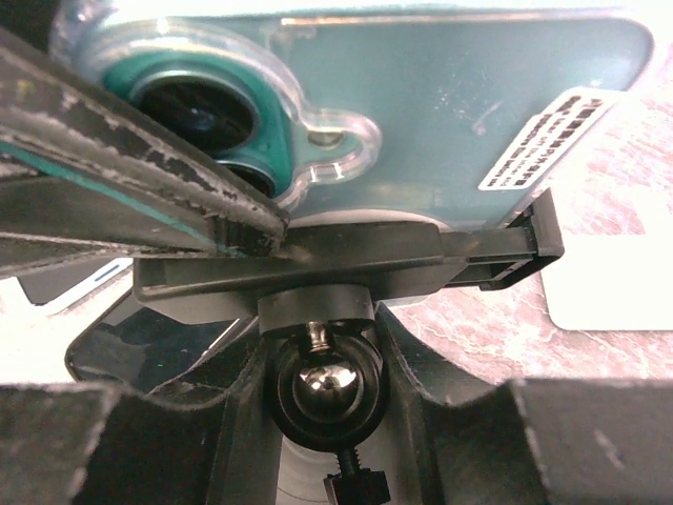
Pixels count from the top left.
Measured from the camera, is the black phone stand at 347,263 farther than the spot at pixel 32,326? Answer in JSON.
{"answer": false}
Is the spot at pixel 384,321 or is the spot at pixel 396,380 the farther one from the camera? Answer in JSON.
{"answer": "spot at pixel 384,321"}
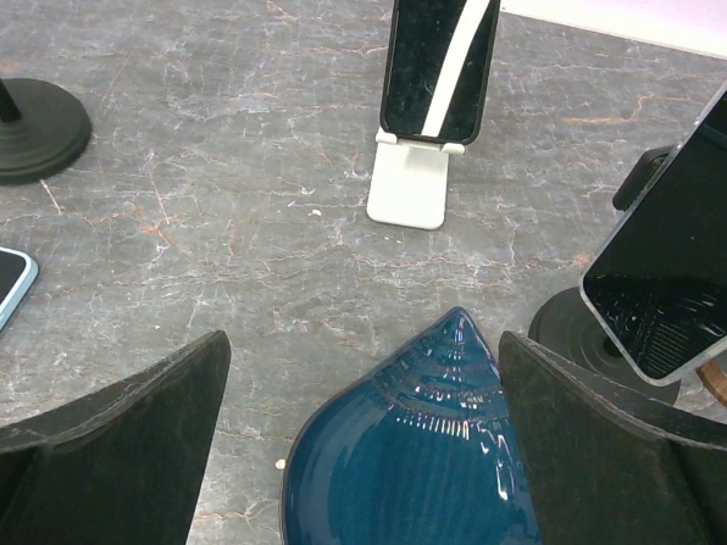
Measured from the camera, is the spot at pixel 684,283 farther than the spot at pixel 466,329? Answer in JSON.
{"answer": false}
Is the spot at pixel 350,298 or is the blue dish at 408,470 the farther one from the camera? Answer in JSON.
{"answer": "spot at pixel 350,298"}
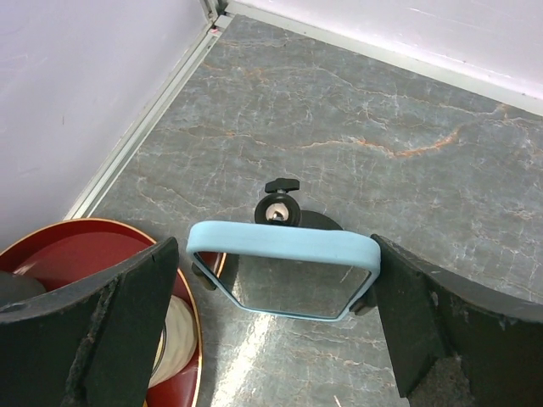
Measured from the camera, is the light blue case at 284,246 farther than the black stand at 277,209? Answer in JSON.
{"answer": false}
Is the spot at pixel 371,83 or is the spot at pixel 480,309 the farther one from the camera? Answer in JSON.
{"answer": "spot at pixel 371,83"}
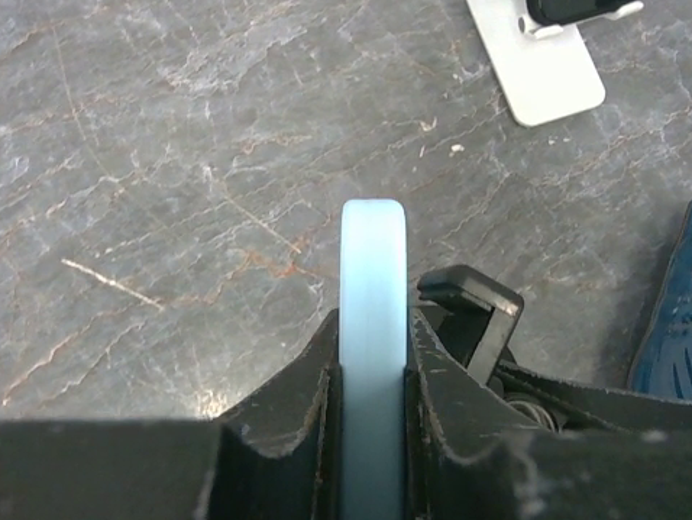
Measured from the camera, is the light blue phone at 372,294 farther than the spot at pixel 20,391? Answer in JSON.
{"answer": false}
